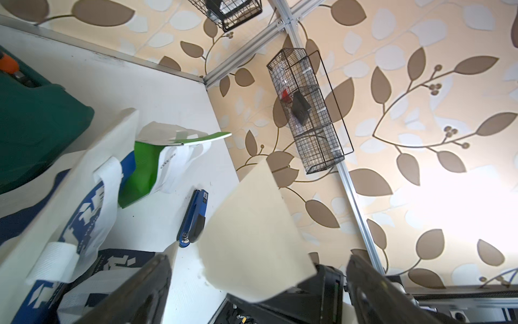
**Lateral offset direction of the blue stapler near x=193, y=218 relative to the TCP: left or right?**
left

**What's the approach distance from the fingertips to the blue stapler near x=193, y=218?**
approximately 31.1 cm

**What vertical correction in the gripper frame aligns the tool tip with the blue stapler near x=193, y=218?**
26.4 cm down

